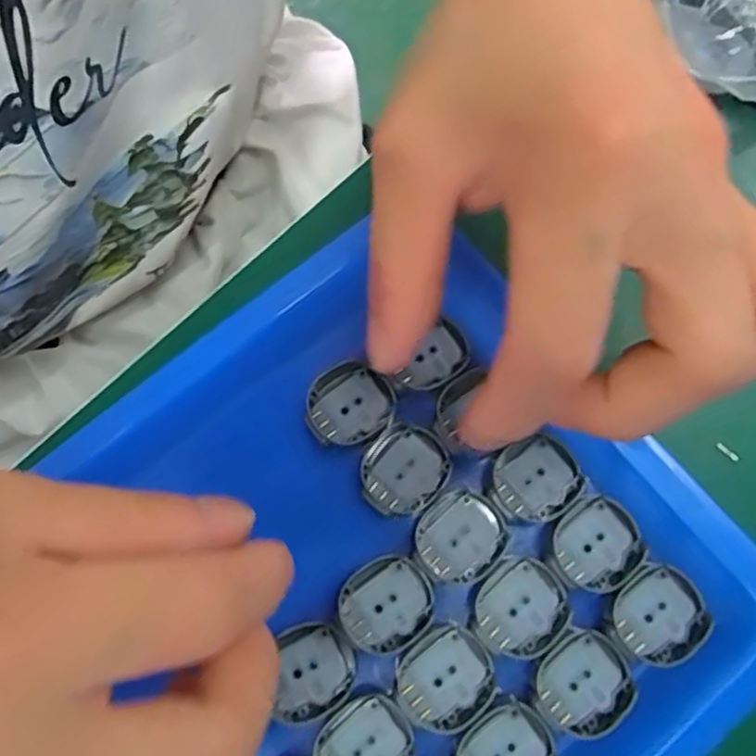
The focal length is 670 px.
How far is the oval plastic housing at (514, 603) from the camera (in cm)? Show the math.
Edges: (520, 559), (520, 659)
Real size: about 3.0 cm
Size in pixels = 659 - 559 = 100 px
Distance from the camera = focal length * real size / size in pixels = 670 * 3.0 / 100 = 20.1 cm
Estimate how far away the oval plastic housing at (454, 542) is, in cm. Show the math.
Edges: (459, 489), (459, 583)
Real size: about 2.9 cm
Size in pixels = 583 - 489 = 94 px
Distance from the camera = focal length * real size / size in pixels = 670 * 2.9 / 94 = 20.7 cm
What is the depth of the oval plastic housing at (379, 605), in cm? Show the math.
Edges: (384, 557), (384, 653)
Real size: about 2.9 cm
Size in pixels = 653 - 557 = 96 px
Distance from the camera = focal length * real size / size in pixels = 670 * 2.9 / 96 = 20.2 cm
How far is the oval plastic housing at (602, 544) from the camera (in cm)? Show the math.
Edges: (561, 576), (631, 517)
Real size: about 2.7 cm
Size in pixels = sqrt((631 - 561)^2 + (576 - 517)^2) = 92 px
Distance from the camera = focal length * real size / size in pixels = 670 * 2.7 / 92 = 19.7 cm
